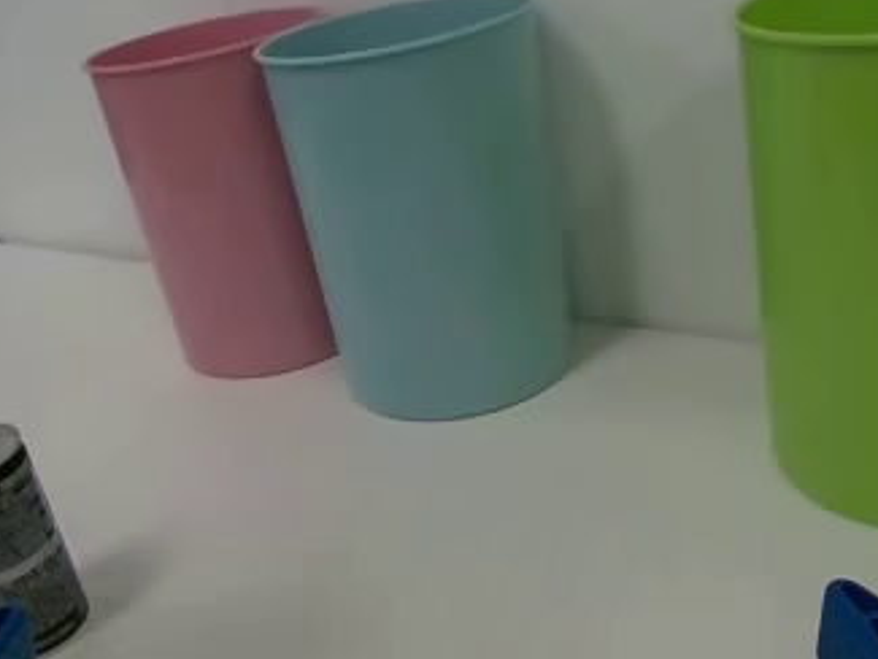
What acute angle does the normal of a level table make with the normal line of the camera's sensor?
65 degrees
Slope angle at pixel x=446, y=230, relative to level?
89 degrees
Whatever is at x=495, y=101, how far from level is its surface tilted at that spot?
85 degrees
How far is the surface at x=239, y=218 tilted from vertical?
1 degree
